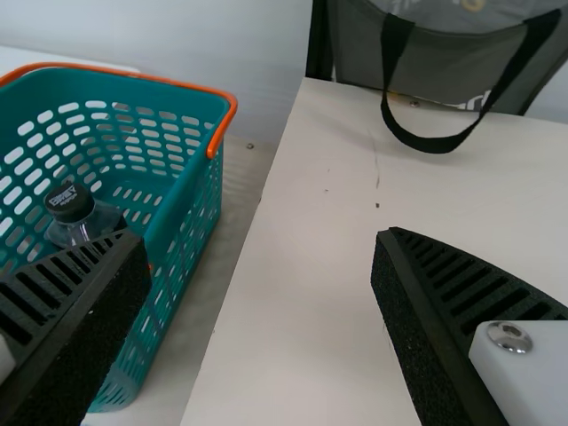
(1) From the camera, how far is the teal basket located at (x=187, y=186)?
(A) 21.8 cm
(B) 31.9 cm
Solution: (B)
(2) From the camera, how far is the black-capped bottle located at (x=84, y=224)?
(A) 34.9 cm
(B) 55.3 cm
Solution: (A)
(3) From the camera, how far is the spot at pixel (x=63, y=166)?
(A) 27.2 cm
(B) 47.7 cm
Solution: (B)
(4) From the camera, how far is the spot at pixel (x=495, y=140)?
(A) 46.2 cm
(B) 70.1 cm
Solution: (A)
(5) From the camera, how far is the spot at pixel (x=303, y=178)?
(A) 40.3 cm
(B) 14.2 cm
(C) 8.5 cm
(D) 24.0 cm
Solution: (A)
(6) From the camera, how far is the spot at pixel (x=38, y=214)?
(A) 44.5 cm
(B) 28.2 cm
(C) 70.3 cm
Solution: (A)
